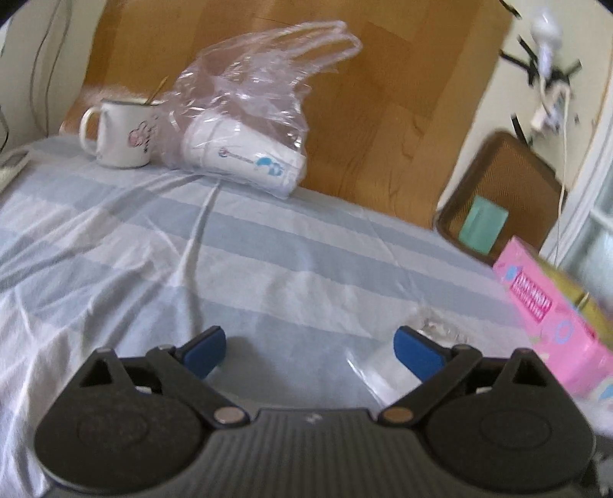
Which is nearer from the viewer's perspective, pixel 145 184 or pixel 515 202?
pixel 145 184

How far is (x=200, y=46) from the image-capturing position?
361mm

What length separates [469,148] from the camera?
49.5cm

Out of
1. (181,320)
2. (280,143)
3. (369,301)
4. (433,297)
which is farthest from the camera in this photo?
(280,143)

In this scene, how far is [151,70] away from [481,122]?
0.650 meters

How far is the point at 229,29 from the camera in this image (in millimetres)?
347

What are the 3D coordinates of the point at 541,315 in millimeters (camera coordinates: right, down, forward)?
(312, 75, 293)

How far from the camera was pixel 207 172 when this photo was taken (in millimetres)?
342

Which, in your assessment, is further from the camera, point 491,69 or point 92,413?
point 491,69

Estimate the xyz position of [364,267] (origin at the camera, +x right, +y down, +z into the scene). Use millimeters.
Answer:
(52, 7, 290)

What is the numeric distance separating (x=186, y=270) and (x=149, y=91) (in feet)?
1.410

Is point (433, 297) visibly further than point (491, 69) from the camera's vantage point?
No

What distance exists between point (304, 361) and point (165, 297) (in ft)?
0.323

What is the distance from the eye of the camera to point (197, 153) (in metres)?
0.324

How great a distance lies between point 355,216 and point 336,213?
0.034 meters

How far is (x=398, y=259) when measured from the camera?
1.124 feet

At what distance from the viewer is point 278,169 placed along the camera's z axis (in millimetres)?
350

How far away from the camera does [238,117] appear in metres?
0.317

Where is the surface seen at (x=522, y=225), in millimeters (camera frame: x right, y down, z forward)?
(524, -89, 570)

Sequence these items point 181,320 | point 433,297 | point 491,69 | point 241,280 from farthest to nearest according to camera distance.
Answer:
point 491,69 → point 433,297 → point 241,280 → point 181,320

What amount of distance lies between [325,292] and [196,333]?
112 millimetres

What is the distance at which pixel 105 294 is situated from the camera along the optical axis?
145mm

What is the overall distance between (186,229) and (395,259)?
0.238m
